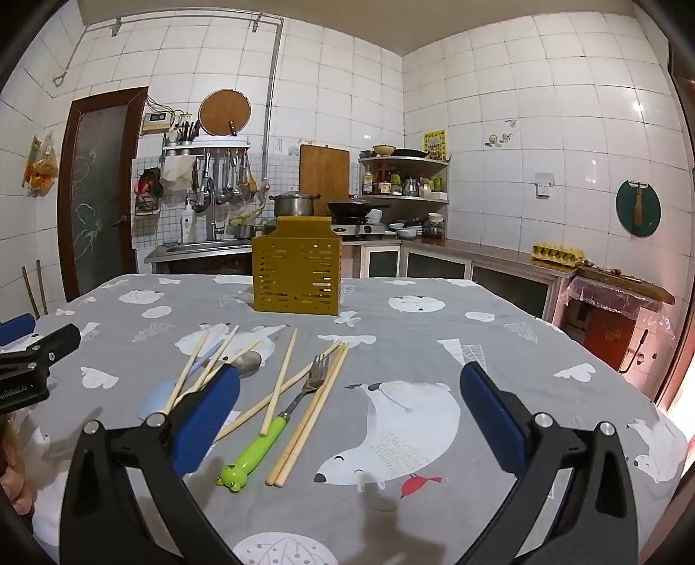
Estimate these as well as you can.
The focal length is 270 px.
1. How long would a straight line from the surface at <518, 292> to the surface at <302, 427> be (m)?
1.304m
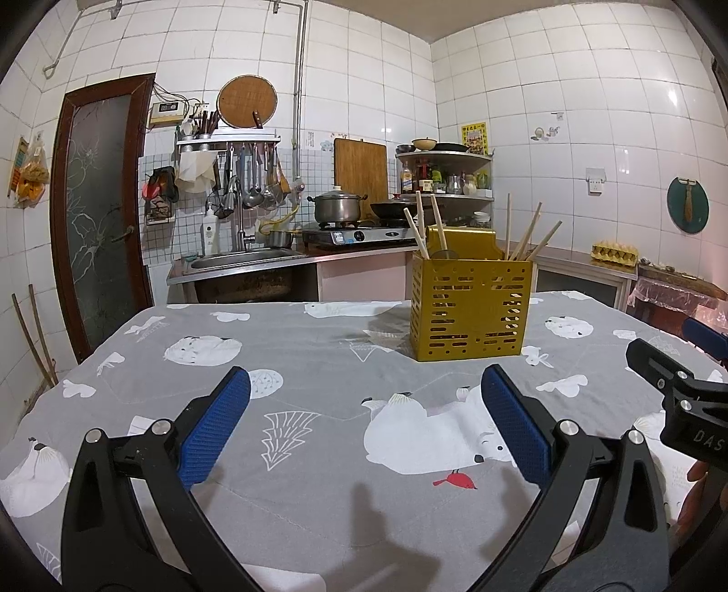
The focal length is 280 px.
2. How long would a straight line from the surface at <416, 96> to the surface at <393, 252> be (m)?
1.620m
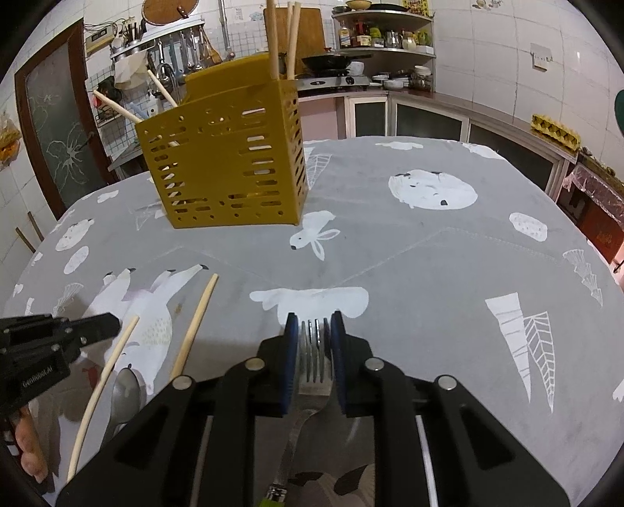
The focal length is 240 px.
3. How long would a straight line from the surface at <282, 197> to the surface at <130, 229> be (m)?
0.227m
